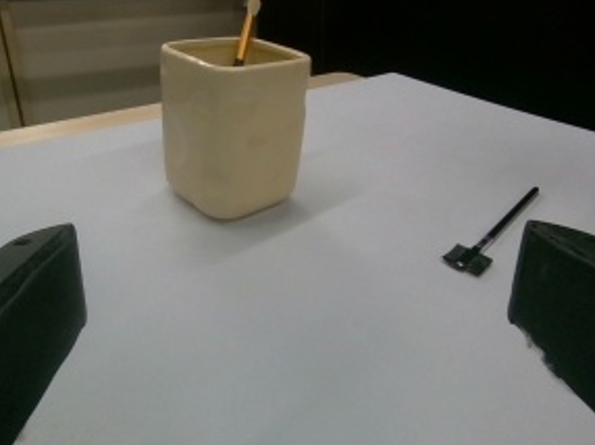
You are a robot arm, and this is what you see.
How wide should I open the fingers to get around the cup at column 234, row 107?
I'd put it at 97 millimetres.

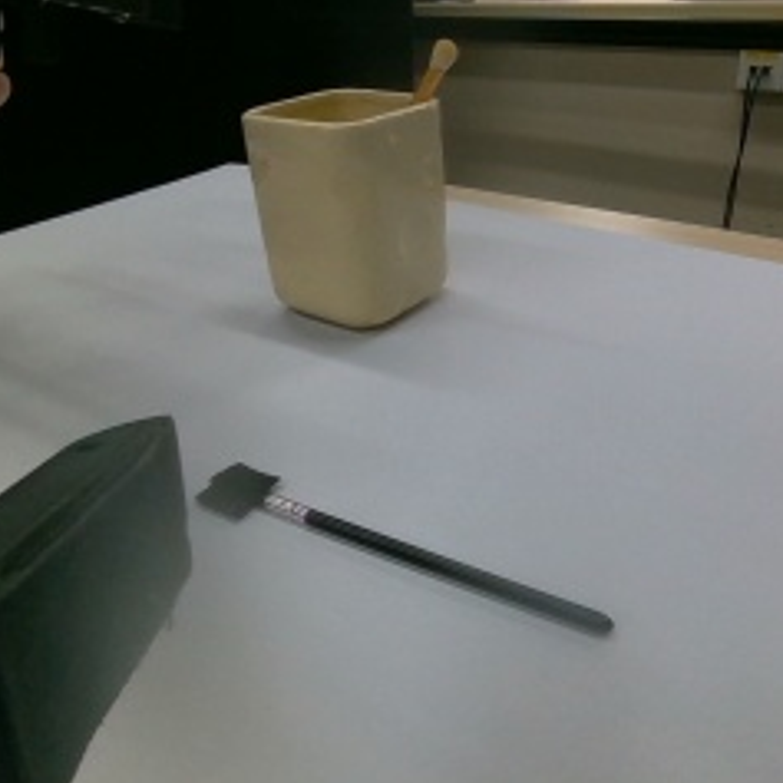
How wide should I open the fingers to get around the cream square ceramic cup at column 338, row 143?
I'd put it at 100 millimetres.

